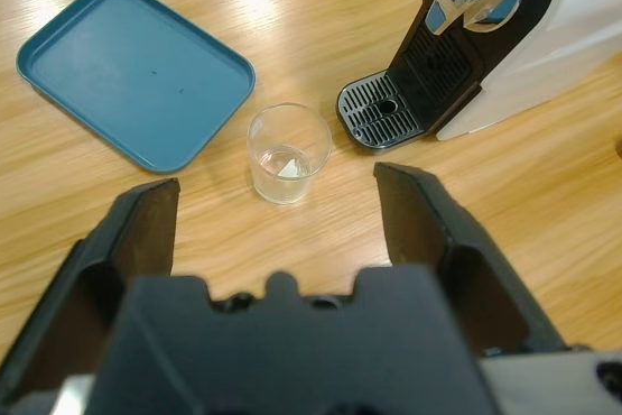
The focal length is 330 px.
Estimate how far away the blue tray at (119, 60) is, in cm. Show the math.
Real size ≈ 17.3 cm
Edges: (92, 130), (177, 14)
Size in the image = √((177 - 92)² + (130 - 14)²) = 144 px
Distance = focal length · real size / size in the image = 330 · 17.3 / 144 = 39.6 cm
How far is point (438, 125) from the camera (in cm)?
34.2
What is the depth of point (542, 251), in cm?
34.6
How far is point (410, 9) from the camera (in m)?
0.427
